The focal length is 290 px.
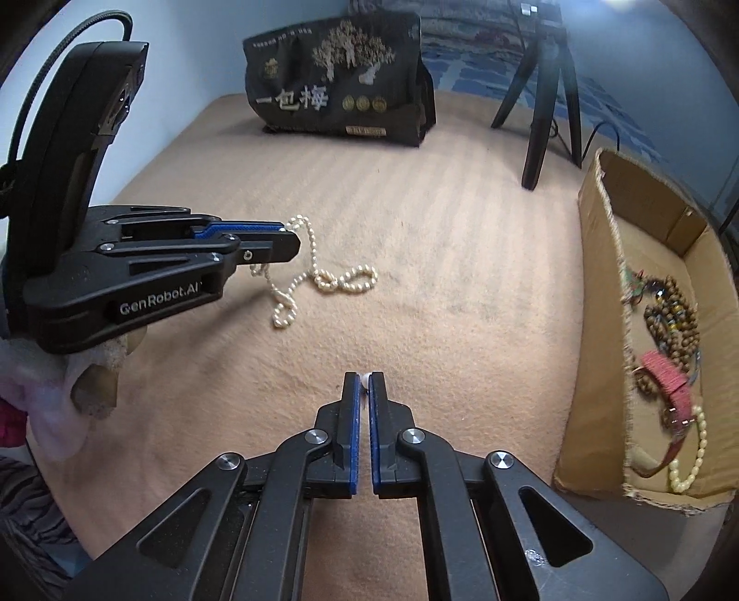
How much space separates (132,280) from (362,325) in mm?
124

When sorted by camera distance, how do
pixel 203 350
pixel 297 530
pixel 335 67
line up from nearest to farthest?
pixel 297 530, pixel 203 350, pixel 335 67

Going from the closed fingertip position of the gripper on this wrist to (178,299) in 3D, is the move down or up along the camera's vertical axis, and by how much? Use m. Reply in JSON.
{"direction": "up", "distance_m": 0.039}

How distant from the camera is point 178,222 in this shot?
0.13 m

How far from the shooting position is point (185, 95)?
0.37 meters

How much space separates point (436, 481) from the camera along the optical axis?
0.190 feet

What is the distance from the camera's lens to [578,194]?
0.665 feet

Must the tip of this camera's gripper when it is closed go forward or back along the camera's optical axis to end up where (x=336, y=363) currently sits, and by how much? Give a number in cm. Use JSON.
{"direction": "forward", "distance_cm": 2.7}

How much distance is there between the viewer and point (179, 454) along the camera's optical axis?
137 millimetres

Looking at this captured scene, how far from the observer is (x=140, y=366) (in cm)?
17.1

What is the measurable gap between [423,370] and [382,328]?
0.112ft

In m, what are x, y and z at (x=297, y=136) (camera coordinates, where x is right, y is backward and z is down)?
(-0.082, -0.302, -0.213)

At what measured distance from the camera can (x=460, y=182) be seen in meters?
0.22

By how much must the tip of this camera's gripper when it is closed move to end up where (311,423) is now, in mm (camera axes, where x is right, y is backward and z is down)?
(-29, -12, 25)

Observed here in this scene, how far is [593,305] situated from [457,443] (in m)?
0.12

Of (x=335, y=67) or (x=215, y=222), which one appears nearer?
(x=215, y=222)

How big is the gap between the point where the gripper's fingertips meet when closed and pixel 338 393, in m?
0.03

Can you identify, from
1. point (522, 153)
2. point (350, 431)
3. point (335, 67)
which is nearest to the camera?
point (350, 431)

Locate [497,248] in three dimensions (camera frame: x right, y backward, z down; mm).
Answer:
(95, -184, -41)

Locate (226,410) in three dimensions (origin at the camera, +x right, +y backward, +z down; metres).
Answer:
(-0.083, -0.149, 0.062)

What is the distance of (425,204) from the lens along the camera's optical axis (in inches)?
8.36

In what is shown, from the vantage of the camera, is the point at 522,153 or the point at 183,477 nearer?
the point at 183,477

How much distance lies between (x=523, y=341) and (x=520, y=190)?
15.1 centimetres

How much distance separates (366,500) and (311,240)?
175mm

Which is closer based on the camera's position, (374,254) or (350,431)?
(350,431)

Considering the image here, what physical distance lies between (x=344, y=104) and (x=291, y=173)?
0.10 metres

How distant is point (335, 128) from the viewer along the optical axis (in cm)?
27.5
